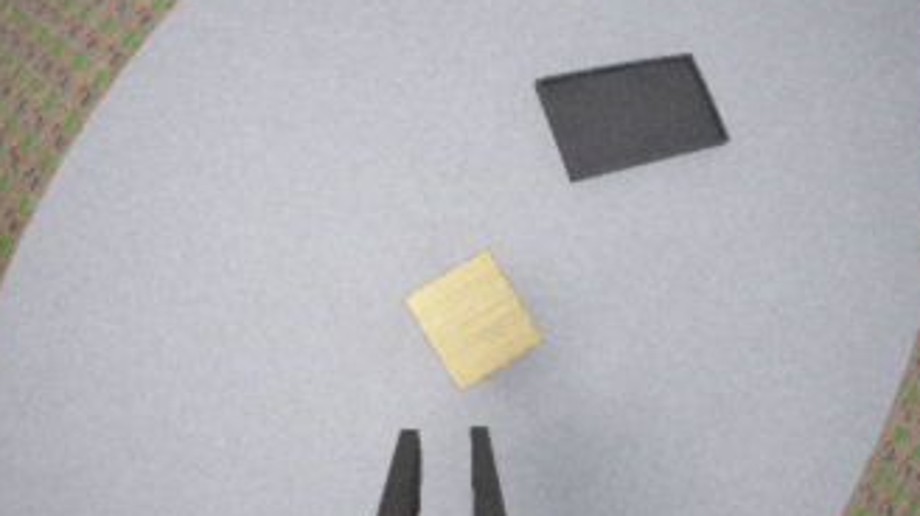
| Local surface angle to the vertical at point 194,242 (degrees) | 90 |
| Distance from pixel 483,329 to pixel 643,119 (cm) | 22.9 |
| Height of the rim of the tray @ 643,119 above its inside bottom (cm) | 0.8 |
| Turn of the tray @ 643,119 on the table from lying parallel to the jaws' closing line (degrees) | 15 |
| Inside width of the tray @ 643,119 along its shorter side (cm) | 7.0 |
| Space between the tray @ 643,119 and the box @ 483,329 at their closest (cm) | 9.3 |
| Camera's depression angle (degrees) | 82 |
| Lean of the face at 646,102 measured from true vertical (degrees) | 90 |
